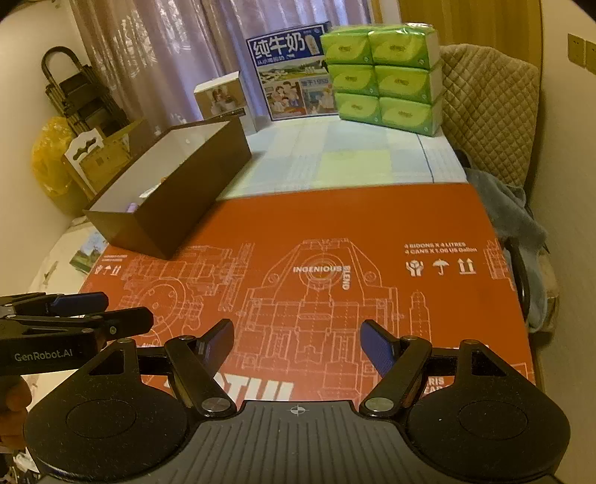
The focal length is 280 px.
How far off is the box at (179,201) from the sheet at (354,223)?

31.2 centimeters.

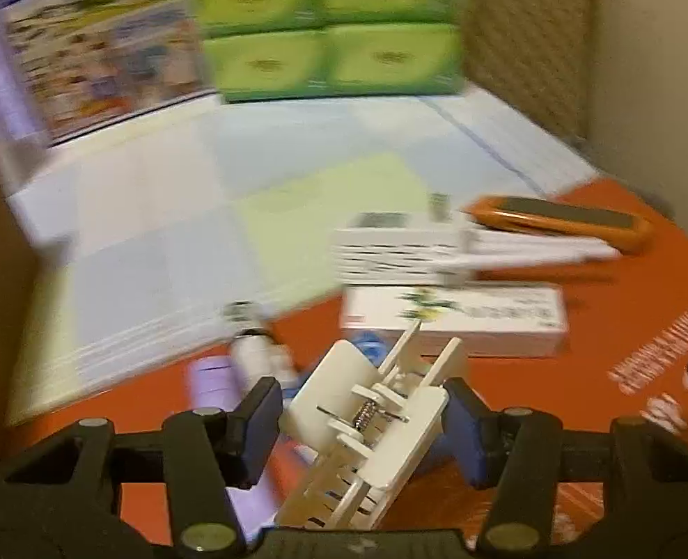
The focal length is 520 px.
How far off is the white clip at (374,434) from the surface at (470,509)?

12.1 centimeters.

